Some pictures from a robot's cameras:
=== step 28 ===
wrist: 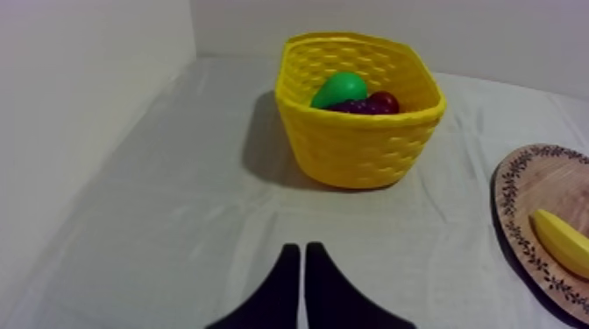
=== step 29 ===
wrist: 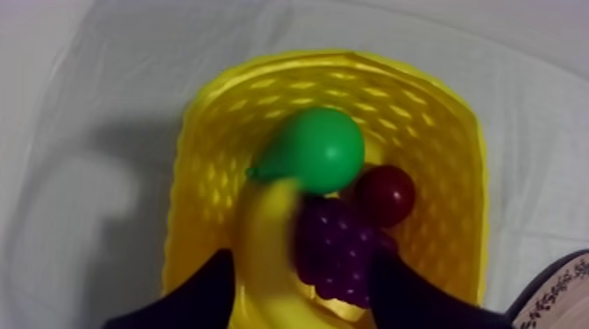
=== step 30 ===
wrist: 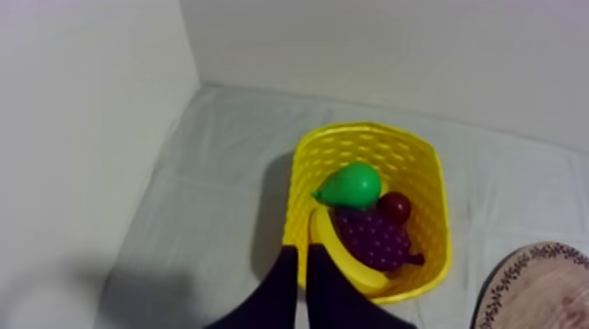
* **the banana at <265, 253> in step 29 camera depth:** 252 mm
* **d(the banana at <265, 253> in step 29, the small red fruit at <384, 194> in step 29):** 105 mm
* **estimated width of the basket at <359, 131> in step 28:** 170 mm
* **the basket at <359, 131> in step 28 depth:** 319 mm
